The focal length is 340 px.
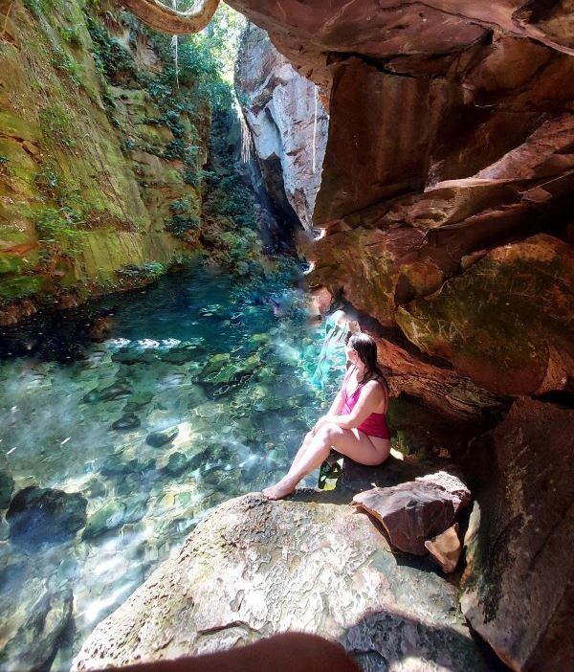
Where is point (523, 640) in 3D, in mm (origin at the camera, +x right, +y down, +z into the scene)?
(1112, 1431, 1582)

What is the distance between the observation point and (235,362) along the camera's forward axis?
285 inches

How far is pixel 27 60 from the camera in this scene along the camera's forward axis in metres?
6.26

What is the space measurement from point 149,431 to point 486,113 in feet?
16.6

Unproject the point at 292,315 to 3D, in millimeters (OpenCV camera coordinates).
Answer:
(171, -669, 10961)

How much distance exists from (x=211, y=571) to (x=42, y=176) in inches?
289

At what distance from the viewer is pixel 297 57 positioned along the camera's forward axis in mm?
2930

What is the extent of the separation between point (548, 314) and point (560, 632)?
1869 mm

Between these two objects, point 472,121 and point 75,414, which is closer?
point 472,121

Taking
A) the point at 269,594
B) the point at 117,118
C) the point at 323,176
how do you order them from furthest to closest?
1. the point at 117,118
2. the point at 323,176
3. the point at 269,594

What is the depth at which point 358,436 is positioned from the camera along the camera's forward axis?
3.08m

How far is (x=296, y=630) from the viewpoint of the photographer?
1881 millimetres

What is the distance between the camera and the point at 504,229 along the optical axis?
2.67 meters

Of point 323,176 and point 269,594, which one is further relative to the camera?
point 323,176

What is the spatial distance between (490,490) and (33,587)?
3.69 metres

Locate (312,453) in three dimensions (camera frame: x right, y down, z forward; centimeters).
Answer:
(22, 103, 297)

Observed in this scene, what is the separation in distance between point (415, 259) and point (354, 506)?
232cm

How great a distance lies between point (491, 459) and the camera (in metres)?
2.63

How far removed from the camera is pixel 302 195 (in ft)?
41.7

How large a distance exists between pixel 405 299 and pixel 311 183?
1014 centimetres

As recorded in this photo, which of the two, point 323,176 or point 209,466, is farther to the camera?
point 209,466

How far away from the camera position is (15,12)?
6.06m

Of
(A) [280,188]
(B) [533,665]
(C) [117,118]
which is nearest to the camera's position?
(B) [533,665]
